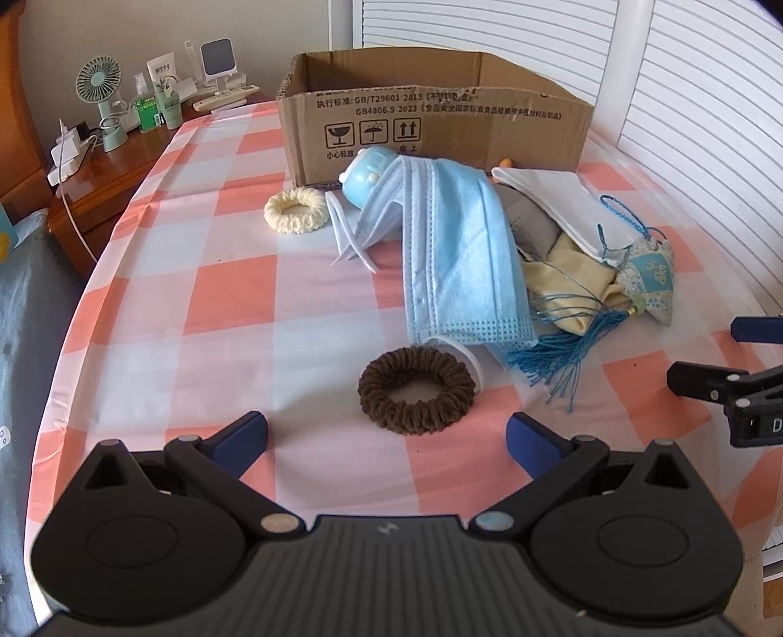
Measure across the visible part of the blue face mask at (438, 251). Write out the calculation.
Physical size ≈ 7.9 cm
Endpoints: (436, 338), (441, 159)
Size in the image = √((441 - 436)² + (338 - 159)²) = 179 px
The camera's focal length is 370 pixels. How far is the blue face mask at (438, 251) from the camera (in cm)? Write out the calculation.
Distance = focal length · physical size / size in the image = 370 · 7.9 / 179 = 16.3 cm
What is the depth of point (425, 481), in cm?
13.5
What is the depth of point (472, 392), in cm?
14.6
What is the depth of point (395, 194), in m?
0.149
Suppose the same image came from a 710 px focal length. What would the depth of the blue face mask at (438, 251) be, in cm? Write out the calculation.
Distance = focal length · physical size / size in the image = 710 · 7.9 / 179 = 31.3 cm
